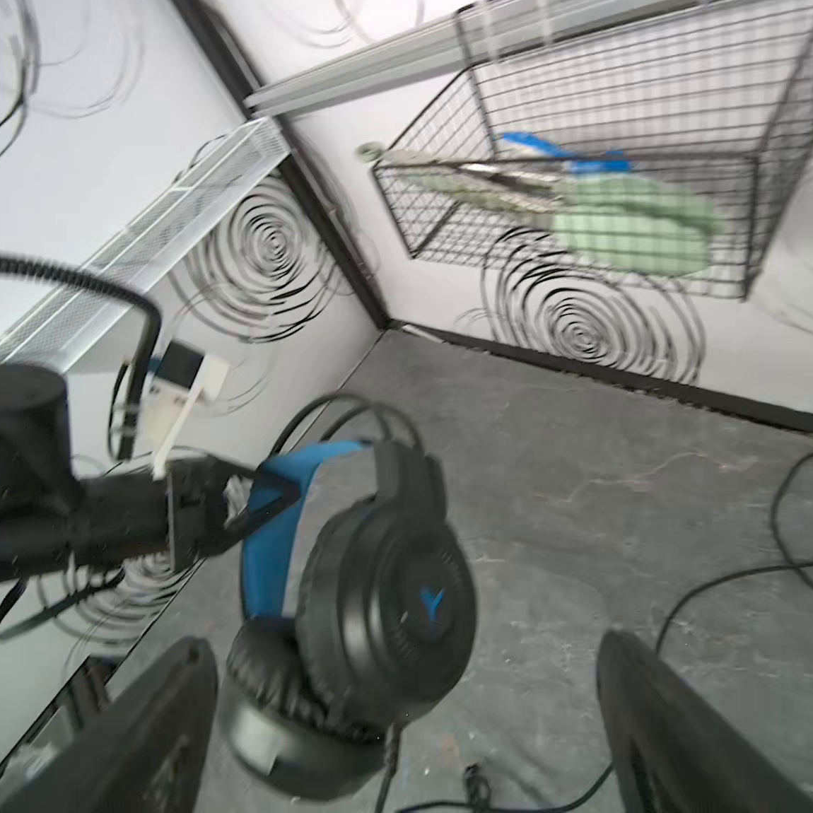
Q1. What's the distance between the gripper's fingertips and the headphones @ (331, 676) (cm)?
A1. 14 cm

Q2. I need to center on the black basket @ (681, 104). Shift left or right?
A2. Right

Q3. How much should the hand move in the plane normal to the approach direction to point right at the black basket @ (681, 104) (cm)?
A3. 21 cm right, 10 cm up

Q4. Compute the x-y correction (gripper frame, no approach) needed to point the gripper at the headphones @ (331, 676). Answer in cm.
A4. 3 cm left, 12 cm down

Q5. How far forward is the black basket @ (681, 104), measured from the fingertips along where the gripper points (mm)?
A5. 346 mm

